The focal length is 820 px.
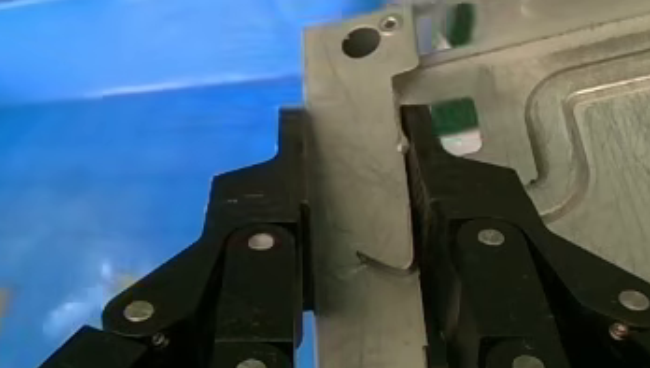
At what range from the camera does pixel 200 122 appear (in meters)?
0.401

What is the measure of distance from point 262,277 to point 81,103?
1.213ft

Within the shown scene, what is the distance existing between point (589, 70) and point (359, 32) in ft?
0.178

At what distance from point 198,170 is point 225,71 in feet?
0.200

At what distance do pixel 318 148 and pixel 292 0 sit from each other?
221 mm

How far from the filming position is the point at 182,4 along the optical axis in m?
0.385

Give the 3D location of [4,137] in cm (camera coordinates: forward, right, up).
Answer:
(46.0, -18.4, 2.7)

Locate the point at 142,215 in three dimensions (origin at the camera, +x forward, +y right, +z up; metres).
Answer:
(0.372, -0.084, -0.014)

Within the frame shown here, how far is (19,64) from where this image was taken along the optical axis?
1.476ft

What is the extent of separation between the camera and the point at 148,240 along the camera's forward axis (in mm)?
361

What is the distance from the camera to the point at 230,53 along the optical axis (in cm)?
40.0

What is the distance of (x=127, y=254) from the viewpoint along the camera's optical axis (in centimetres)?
36.0

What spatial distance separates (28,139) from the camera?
449mm

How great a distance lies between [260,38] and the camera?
38.8cm

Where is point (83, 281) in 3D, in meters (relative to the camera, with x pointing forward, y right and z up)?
(0.360, -0.107, -0.043)

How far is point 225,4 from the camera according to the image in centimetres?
37.8
